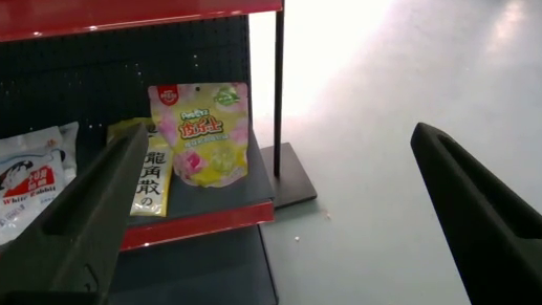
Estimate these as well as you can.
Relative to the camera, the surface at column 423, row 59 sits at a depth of 1.97 m.
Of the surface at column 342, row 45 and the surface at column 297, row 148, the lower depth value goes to the surface at column 297, row 148.
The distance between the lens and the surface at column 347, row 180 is 1.39 m.
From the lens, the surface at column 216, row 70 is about 0.78 m away.
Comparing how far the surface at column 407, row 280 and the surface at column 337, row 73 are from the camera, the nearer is the surface at column 407, row 280.
